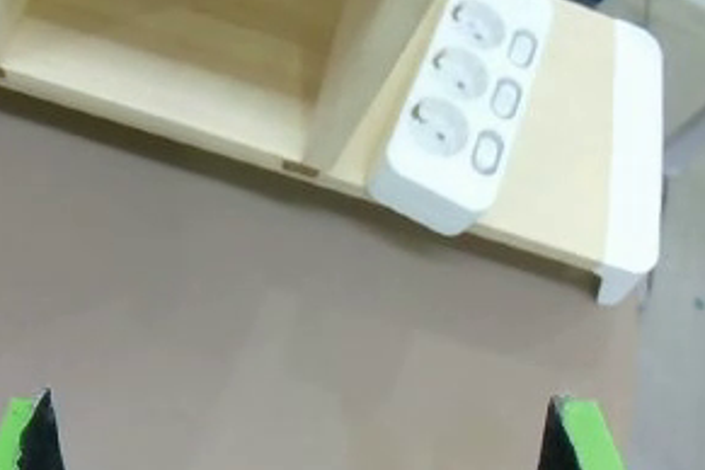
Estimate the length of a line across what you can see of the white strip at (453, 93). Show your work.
Real size ~ 6.8 cm
Opposite edges: (414, 77), (519, 121)
Size in pixels = sqrt((519 - 414)**2 + (121 - 77)**2) = 114 px
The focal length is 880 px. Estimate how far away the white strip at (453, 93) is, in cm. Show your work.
Depth = focal length * real size / size in pixels = 880 * 6.8 / 114 = 52.5 cm
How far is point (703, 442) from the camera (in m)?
1.521
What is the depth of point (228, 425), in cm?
49.5
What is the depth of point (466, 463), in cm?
51.2
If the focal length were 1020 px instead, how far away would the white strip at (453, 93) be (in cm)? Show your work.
Depth = focal length * real size / size in pixels = 1020 * 6.8 / 114 = 60.8 cm
